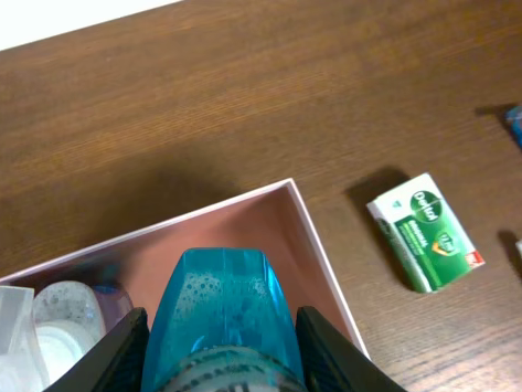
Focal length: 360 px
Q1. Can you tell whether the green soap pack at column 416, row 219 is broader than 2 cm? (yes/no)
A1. Yes.

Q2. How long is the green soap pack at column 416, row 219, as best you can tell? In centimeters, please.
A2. 8.6 cm.

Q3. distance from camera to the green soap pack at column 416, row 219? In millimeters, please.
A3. 294 mm.

